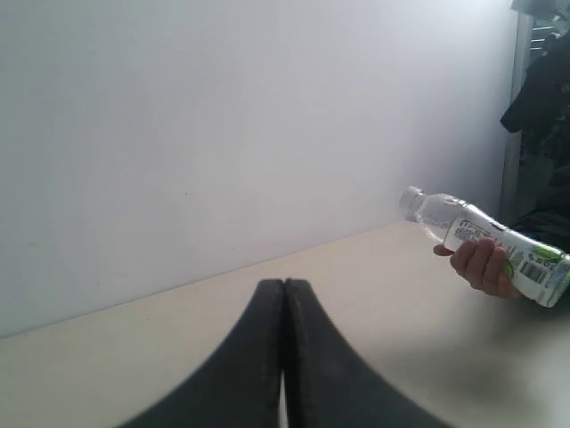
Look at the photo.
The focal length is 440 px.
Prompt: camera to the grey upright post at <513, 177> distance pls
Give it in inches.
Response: Close to 56.0 in.

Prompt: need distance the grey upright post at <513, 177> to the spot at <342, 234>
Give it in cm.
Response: I get 74.9 cm.

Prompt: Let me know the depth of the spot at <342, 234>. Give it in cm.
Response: Estimated at 100.6 cm.

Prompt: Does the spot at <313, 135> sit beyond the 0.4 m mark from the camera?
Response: yes

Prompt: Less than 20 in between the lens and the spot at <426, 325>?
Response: no

